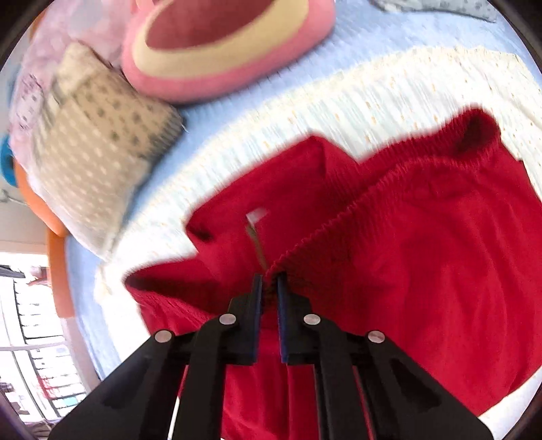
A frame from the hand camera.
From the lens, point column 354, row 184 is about 15.4 centimeters away.
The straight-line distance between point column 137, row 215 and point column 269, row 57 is 35.4 centimeters.
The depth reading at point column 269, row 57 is 20.5 centimeters.
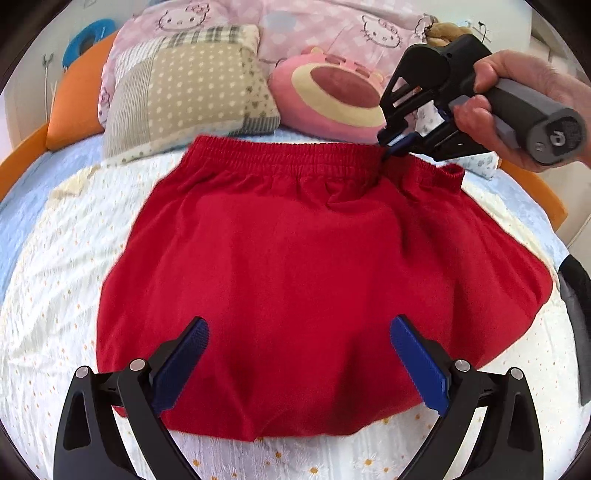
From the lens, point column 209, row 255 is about 16.9 centimeters away.
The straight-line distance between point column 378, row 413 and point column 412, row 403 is 2.6 centimeters.
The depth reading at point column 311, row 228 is 19.2 centimeters.
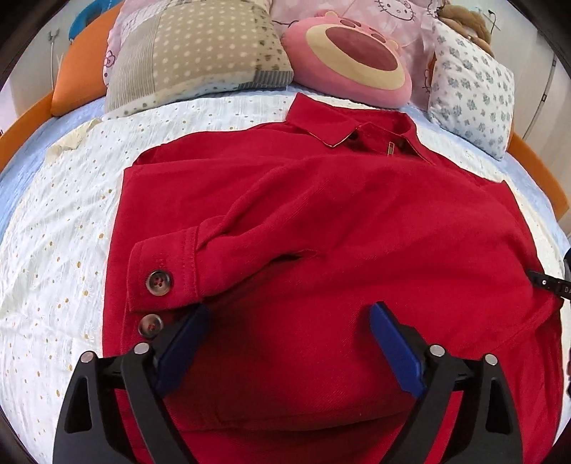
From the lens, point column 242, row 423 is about 7.8 centimeters away.
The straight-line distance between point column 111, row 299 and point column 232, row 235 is 9.2 centimeters.
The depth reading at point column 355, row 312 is 10.9 centimeters.
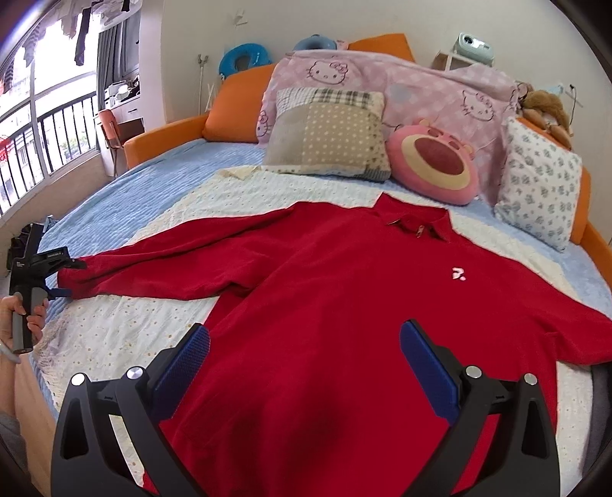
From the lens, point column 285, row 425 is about 19.0 centimeters away.
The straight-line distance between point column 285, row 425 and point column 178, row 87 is 157.9 centimeters.
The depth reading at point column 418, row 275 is 35.8 centimeters.
